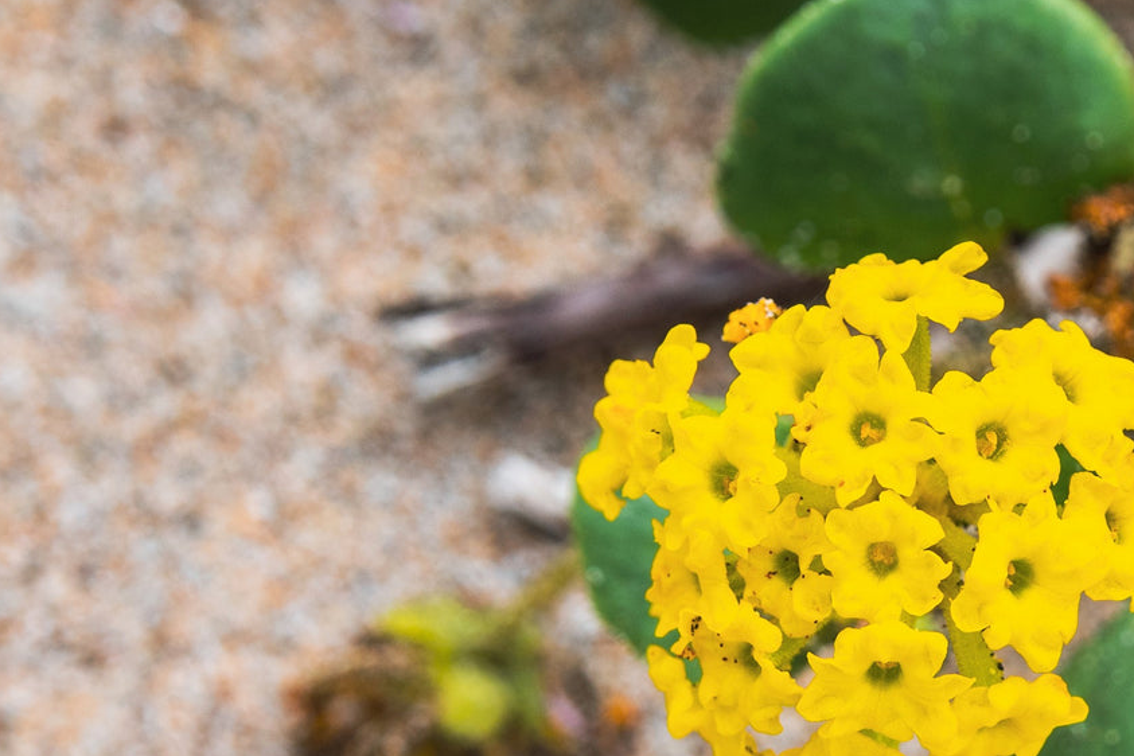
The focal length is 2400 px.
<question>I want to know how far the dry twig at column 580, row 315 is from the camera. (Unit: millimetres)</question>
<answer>231 millimetres.</answer>
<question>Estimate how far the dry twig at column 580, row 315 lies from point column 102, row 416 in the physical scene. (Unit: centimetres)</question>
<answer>4.6 centimetres.</answer>
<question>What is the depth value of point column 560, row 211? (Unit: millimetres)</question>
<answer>240 millimetres.</answer>
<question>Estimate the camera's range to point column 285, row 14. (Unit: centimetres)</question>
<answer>24.1 centimetres.</answer>
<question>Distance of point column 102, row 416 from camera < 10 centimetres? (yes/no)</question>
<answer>No.</answer>
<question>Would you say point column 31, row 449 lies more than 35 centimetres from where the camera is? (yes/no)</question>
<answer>No.</answer>
